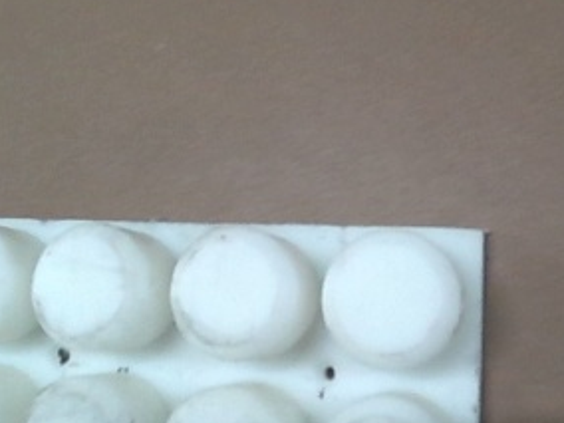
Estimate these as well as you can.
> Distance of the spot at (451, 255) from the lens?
15.6 centimeters
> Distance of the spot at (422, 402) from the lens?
15.6 centimeters
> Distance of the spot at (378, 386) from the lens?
16.0 centimeters
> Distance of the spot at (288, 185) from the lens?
17.7 centimeters
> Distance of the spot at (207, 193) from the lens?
18.3 centimeters
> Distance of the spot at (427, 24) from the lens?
17.2 centimeters
